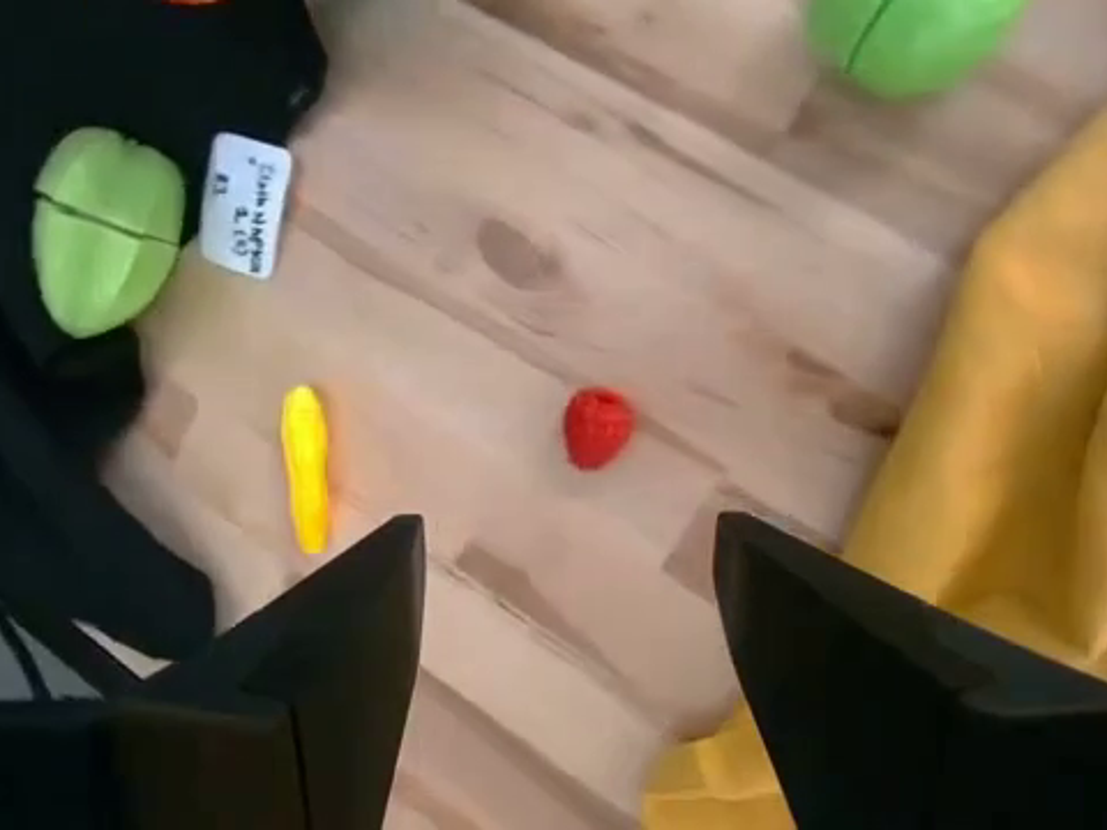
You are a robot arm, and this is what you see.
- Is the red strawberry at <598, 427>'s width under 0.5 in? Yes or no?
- No
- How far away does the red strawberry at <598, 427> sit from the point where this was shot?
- 24.7 cm
